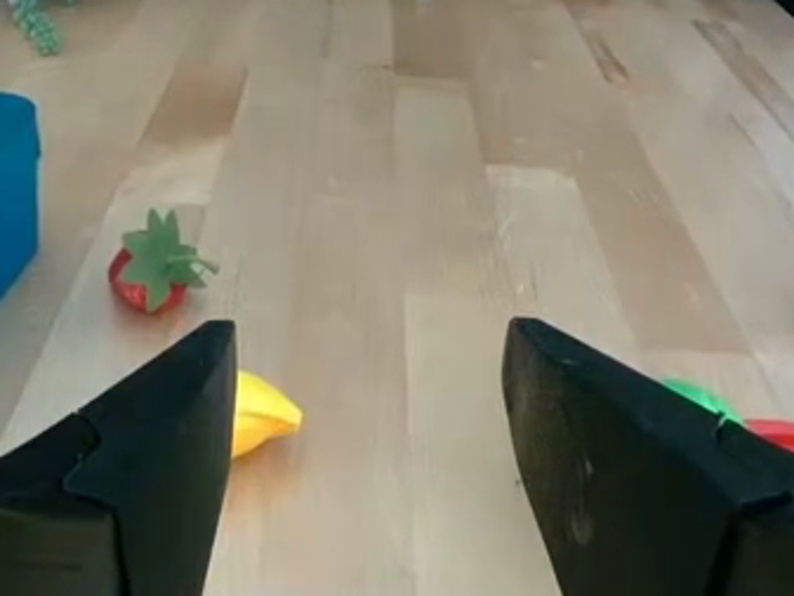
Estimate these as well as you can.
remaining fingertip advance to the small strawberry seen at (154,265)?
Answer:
6.9 inches
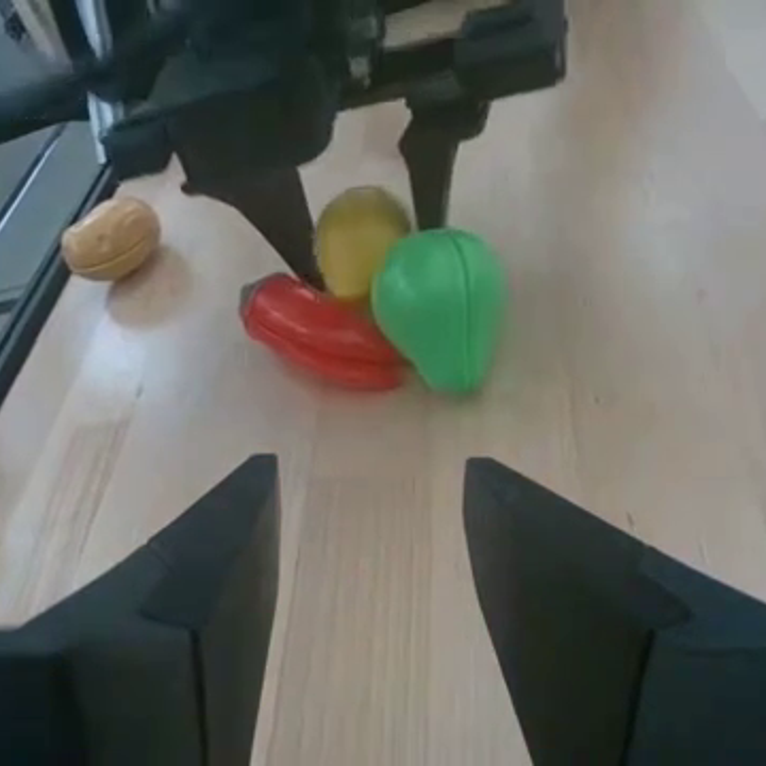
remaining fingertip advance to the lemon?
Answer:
7.3 inches
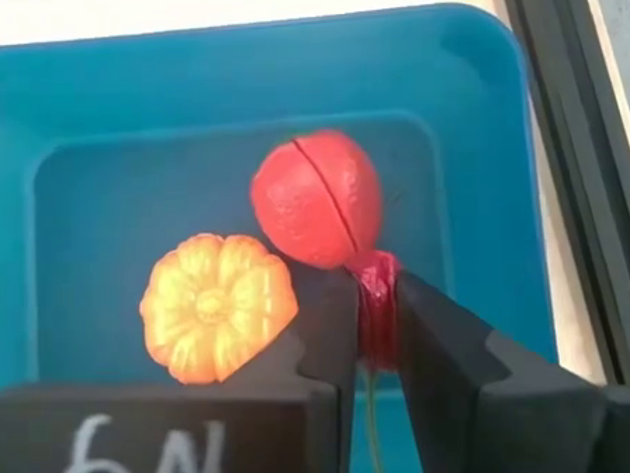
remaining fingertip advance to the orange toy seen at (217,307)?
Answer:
1.2 inches
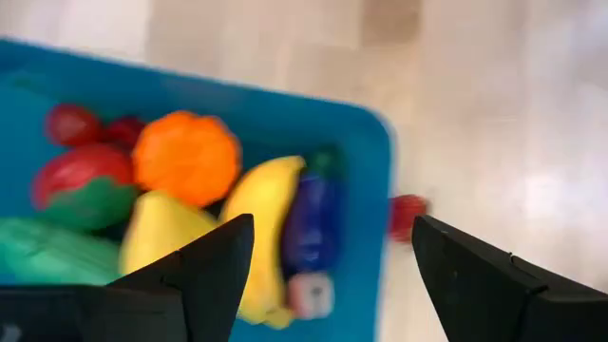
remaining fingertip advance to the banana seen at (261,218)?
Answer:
1.8 inches
